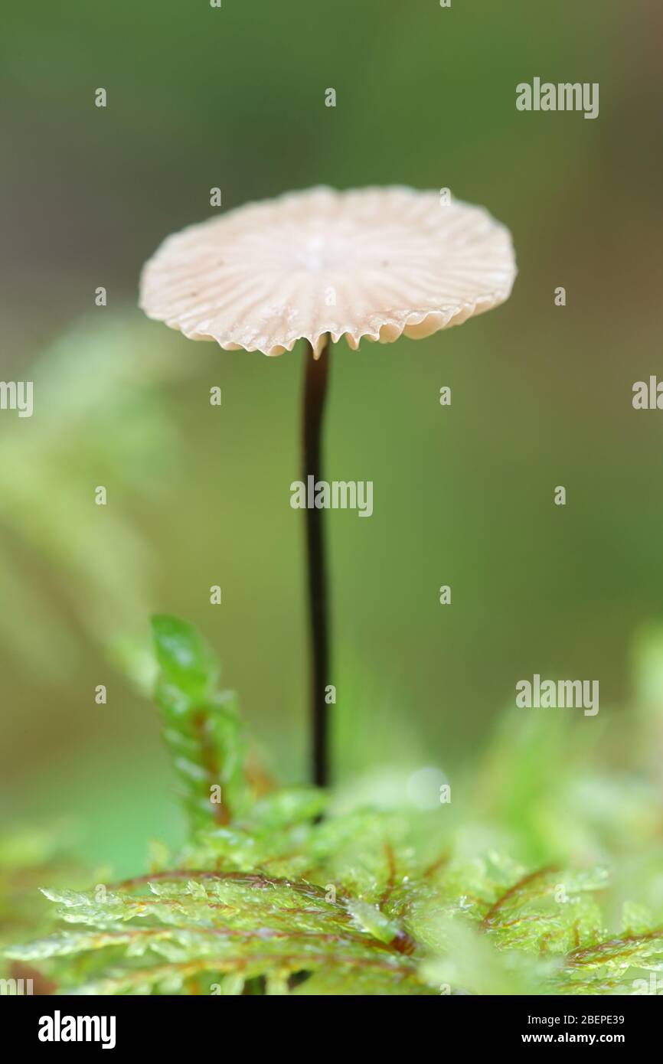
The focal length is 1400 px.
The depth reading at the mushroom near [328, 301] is 3.5 cm.
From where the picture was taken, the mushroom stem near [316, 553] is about 3.8 cm away.
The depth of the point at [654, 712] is 5.2 cm.
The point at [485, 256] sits 3.7 cm from the camera.
